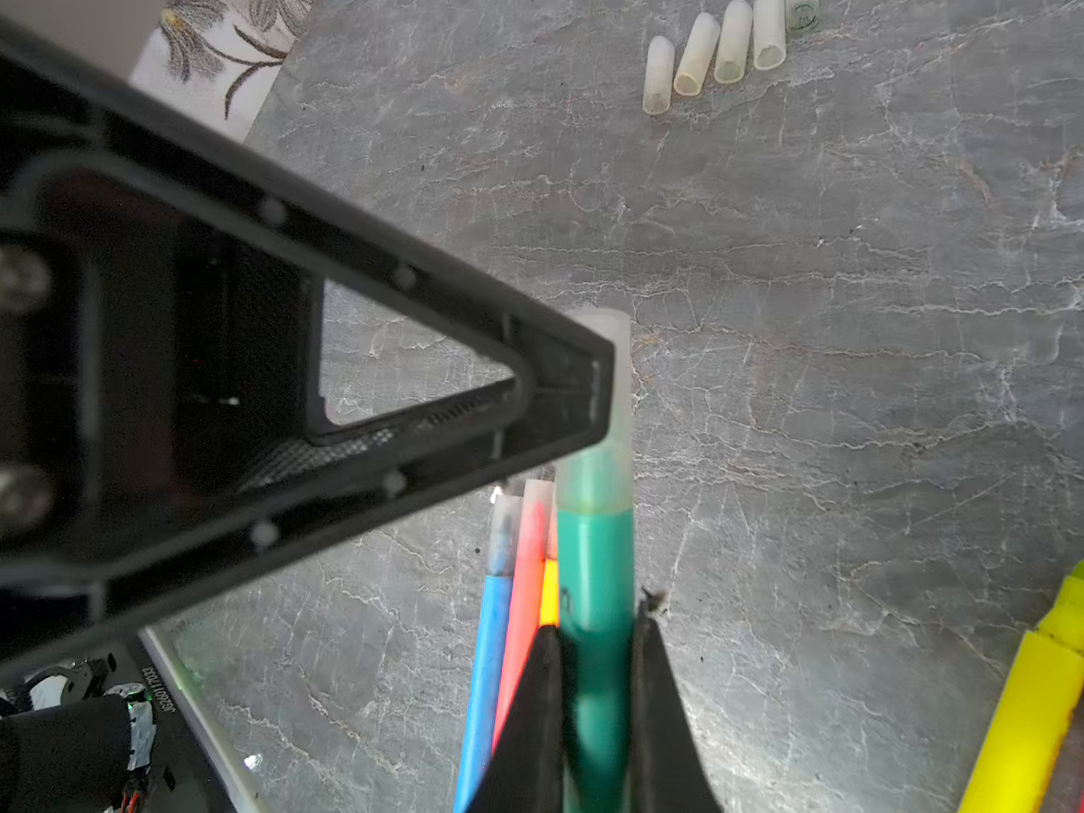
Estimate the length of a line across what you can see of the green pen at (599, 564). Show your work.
Physical size ~ 1.4 cm
Endpoints: (558, 565), (633, 564)
Size in the image = sqrt((633 - 558)**2 + (565 - 564)**2) = 75 px
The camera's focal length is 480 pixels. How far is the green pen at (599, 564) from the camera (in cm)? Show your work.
Distance from the camera = focal length * physical size / size in the image = 480 * 1.4 / 75 = 9.0 cm
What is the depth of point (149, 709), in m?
0.311
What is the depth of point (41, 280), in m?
0.051
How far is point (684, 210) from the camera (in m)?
0.247
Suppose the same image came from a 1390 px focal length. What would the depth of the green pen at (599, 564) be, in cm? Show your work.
Distance from the camera = focal length * physical size / size in the image = 1390 * 1.4 / 75 = 25.9 cm
